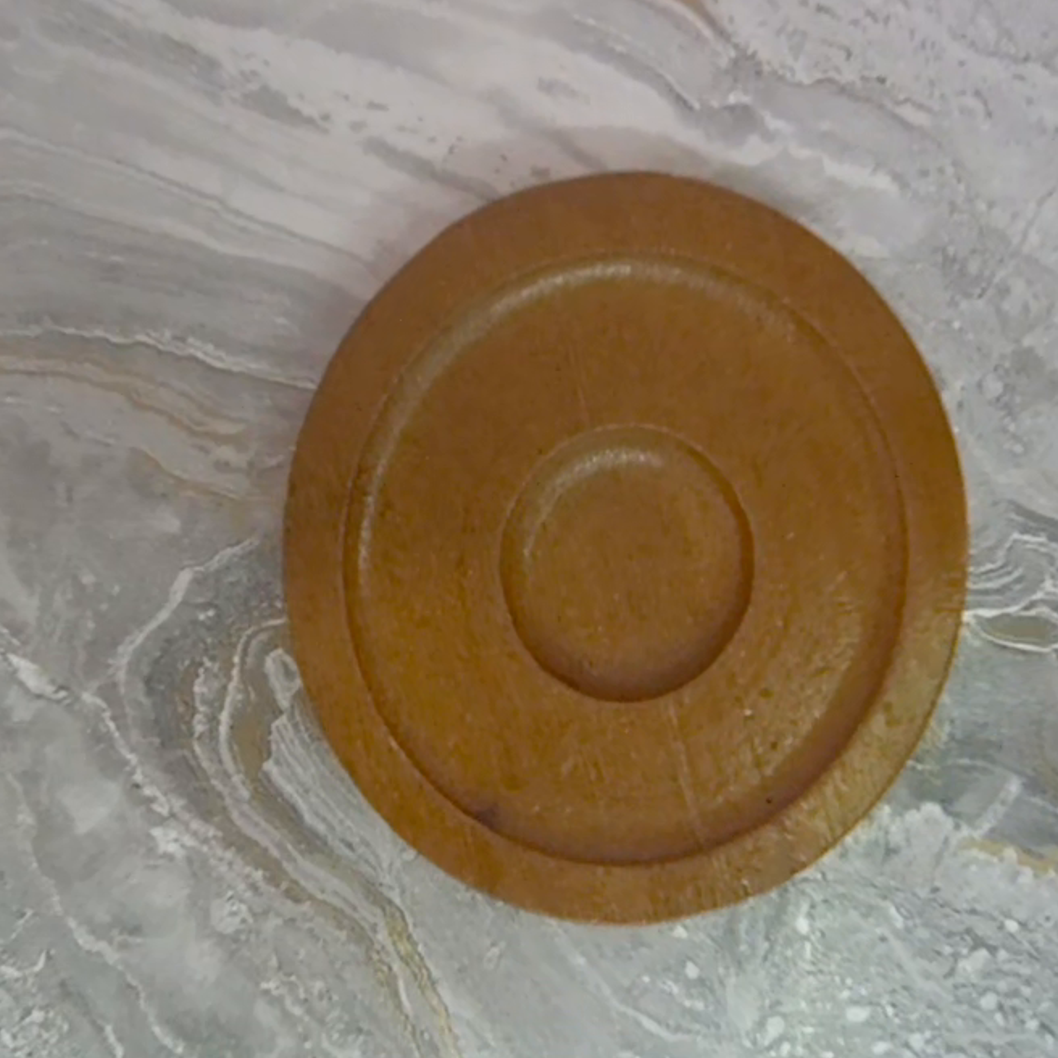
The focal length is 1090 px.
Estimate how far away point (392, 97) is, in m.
0.171
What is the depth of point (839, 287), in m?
0.170
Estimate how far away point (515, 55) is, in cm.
17.2
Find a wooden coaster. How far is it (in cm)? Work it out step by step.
Pixel: (631, 516)
Edges: (286, 547), (965, 547)
Apparent size = 965 - 286 = 679 px
Physical size ~ 10.8 cm
Depth = focal length * physical size / apparent size = 1090 * 10.8 / 679 = 17.3 cm
